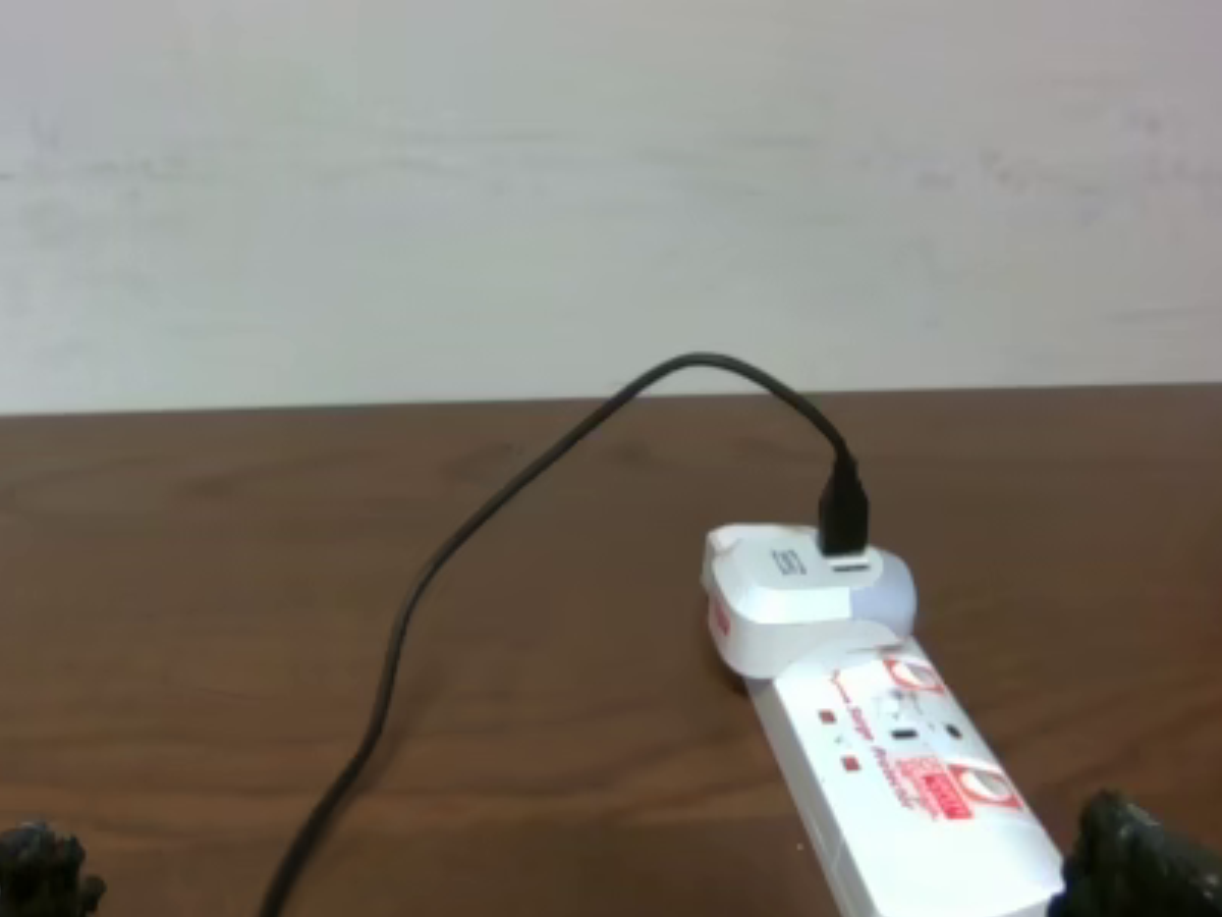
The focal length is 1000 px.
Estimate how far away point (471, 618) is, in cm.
42.1
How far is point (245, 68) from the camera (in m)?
0.517
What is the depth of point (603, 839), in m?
0.317
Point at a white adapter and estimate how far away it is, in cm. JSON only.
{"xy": [930, 839], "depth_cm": 28.3}
